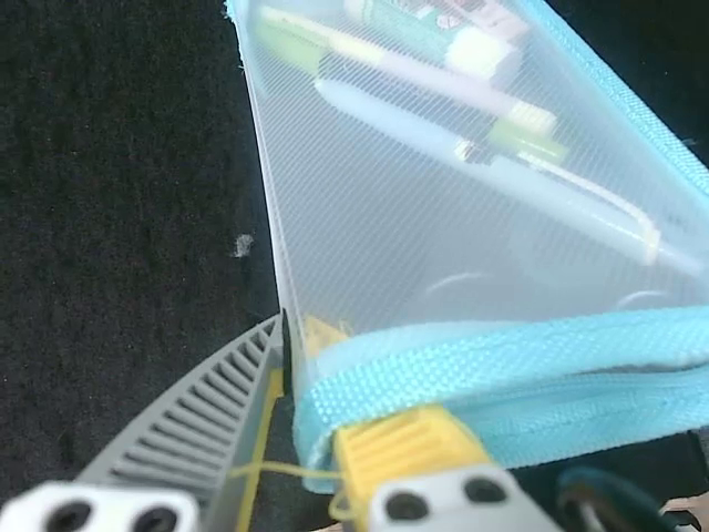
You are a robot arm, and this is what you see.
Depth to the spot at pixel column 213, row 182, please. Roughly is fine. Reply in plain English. Its depth is about 270 millimetres.
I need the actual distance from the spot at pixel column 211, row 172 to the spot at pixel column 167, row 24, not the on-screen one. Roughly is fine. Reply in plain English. Looks like 83 millimetres.
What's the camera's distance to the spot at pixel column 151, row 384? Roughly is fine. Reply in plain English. Around 275 millimetres.
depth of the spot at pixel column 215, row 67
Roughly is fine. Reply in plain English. Estimated at 269 millimetres.
